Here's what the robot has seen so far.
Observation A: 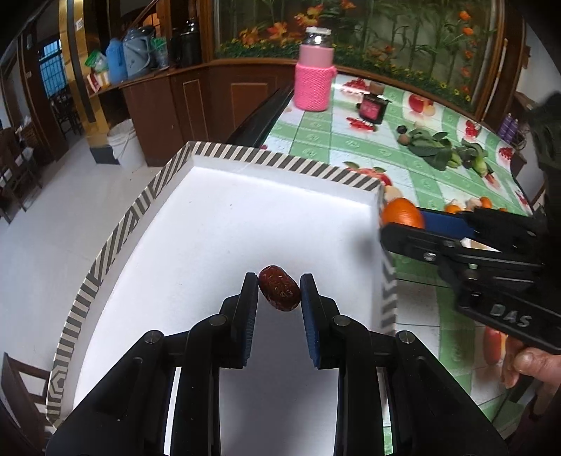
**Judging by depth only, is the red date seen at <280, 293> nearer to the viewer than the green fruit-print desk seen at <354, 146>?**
Yes

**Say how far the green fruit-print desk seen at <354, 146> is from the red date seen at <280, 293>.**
Roughly 30.2 centimeters in a straight line.

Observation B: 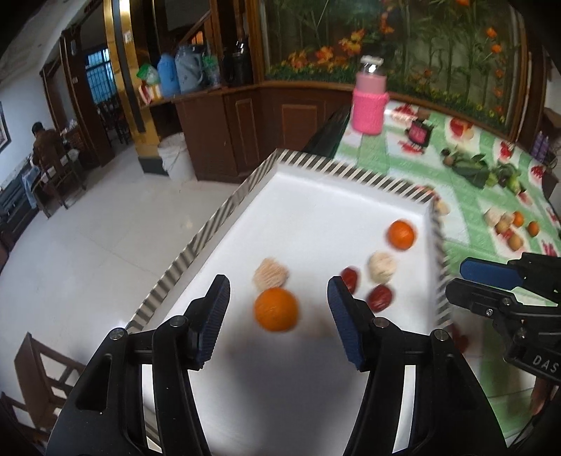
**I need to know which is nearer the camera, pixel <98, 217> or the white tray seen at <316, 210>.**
The white tray seen at <316, 210> is closer.

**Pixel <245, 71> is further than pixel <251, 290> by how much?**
Pixel <245, 71> is 88.2 centimeters farther back.

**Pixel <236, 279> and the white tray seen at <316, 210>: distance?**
Just about 12.2 centimeters.

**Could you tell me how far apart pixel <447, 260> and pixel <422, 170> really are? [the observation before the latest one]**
Around 30.2 centimeters.

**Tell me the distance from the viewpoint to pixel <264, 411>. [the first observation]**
10.8 centimeters or so.

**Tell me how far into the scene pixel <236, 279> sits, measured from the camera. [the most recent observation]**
Close to 19.1 centimeters.

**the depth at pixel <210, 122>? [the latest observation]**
126.8 centimeters.

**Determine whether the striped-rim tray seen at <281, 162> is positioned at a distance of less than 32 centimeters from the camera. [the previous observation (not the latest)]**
Yes

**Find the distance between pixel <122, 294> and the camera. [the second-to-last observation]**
About 14.5 centimeters from the camera.

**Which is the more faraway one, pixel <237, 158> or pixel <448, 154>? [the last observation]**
It would be pixel <237, 158>.

